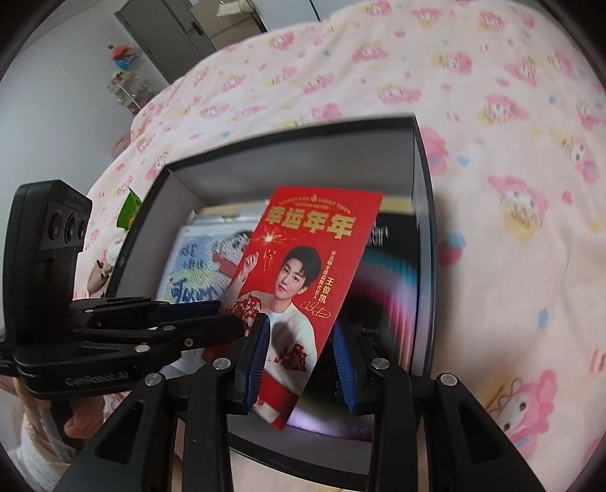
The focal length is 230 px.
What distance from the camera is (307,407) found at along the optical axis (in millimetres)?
146

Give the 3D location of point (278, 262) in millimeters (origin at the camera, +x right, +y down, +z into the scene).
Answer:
(-13, 2, 145)

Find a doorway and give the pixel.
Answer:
(181,34)

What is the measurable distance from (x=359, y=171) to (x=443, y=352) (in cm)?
18.0

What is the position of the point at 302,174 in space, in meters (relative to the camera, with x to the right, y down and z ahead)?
(0.003, -0.088, 0.233)

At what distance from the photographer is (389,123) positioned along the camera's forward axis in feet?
0.507

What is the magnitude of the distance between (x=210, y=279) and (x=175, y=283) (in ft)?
0.199

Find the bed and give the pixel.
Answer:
(492, 151)

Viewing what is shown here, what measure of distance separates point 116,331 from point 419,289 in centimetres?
19.6

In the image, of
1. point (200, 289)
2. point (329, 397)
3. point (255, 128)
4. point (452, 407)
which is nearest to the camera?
point (452, 407)

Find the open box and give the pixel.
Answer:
(424, 211)

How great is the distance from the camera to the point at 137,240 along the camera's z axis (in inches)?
9.16

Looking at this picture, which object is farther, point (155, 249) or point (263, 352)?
point (155, 249)

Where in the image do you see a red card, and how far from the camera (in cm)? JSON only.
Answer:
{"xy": [303, 287], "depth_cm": 13.0}

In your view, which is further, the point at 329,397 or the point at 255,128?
the point at 255,128

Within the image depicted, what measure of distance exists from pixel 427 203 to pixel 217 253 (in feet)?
0.665

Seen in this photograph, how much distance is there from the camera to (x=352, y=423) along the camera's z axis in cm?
13.0

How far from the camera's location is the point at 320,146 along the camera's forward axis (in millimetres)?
194

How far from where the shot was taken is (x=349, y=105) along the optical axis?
336mm

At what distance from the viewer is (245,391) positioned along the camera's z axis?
0.225ft

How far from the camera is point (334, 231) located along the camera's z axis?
0.130 m
